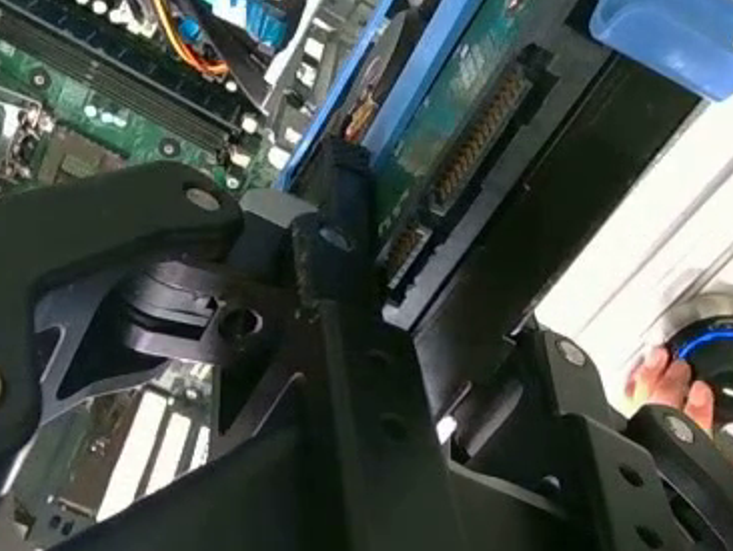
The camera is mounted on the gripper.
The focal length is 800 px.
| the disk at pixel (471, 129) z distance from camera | 11.4 centimetres |
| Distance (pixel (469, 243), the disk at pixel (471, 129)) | 1.7 centimetres |
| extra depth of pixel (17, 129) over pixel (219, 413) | 31.2 centimetres |
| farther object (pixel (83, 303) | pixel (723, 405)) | pixel (723, 405) |
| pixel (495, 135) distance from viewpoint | 11.1 centimetres |
